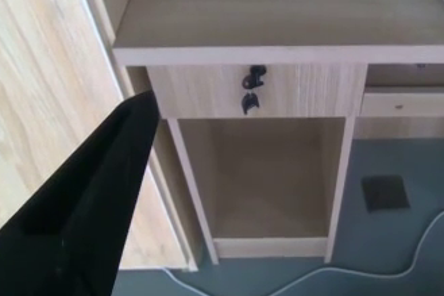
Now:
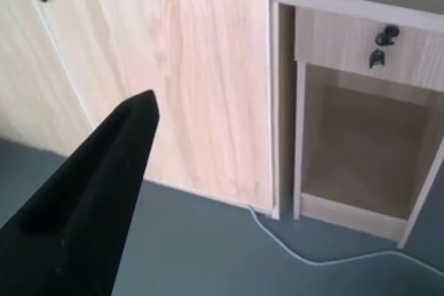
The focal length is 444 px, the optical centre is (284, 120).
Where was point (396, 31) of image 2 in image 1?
[262, 70]
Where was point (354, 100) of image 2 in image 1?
[246, 122]
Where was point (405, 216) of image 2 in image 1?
[325, 234]
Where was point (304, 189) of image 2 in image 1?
[215, 234]
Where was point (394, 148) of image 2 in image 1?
[297, 163]
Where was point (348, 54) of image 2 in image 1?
[219, 102]
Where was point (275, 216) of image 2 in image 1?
[193, 268]
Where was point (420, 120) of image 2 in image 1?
[317, 132]
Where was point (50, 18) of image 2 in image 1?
out of view
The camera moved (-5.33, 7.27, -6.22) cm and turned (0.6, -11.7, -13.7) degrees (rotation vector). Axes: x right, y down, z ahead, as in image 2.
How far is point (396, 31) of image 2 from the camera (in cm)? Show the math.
Match in image 1: (262, 70)
Lens distortion: small
With the camera's turn undone = (262, 70) rotated by (-0.6, 11.7, 13.7) degrees = (365, 81)
Disparity in y = 81 - 31 = 50 px
Pixels from centre = 81 - 120 = -39 px
Depth = (focal length × move down - pixels from centre × move ahead) / disparity = (444 × 7.27 - (-39) × (-6.22)) / 50 = (3227.88 - 242.58) / 50 = 2985.3 / 50 = 59.7 cm
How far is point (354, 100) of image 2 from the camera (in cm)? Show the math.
Match in image 1: (246, 122)
Lens distortion: small
With the camera's turn undone = (246, 122) rotated by (-0.6, 11.7, 13.7) degrees = (336, 128)
Disparity in y = 128 - 100 = 28 px
Pixels from centre = 128 - 120 = 8 px
Depth = (focal length × move down - pixels from centre × move ahead) / disparity = (444 × 7.27 - 8 × (-6.22)) / 28 = (3227.88 - (-49.76)) / 28 = 3277.64 / 28 = 117.1 cm
